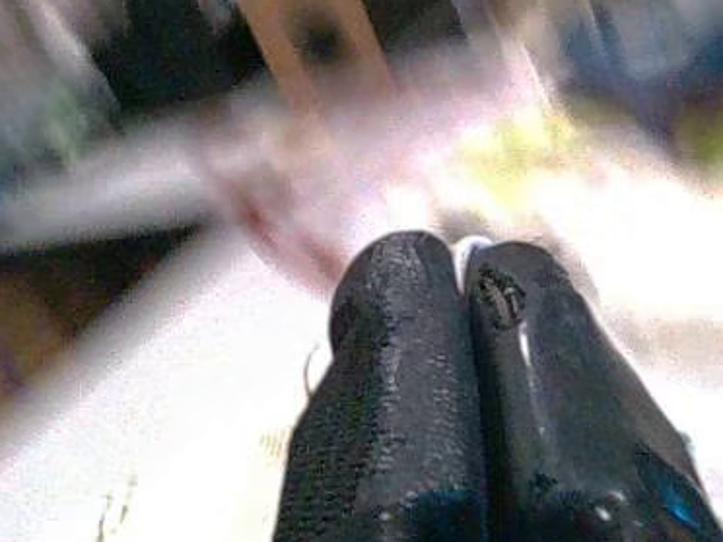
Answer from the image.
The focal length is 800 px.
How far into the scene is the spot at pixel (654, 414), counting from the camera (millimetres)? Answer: Estimated at 66 mm.
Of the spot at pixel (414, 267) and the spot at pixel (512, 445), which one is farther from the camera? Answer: I think the spot at pixel (414, 267).
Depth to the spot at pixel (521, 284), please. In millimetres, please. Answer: Looks like 81 mm.
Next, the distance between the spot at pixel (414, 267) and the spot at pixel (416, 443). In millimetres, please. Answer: Best guess: 28 mm.
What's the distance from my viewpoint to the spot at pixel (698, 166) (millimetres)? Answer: Maybe 447 mm.
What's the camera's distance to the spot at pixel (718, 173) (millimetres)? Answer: It's about 432 mm away.
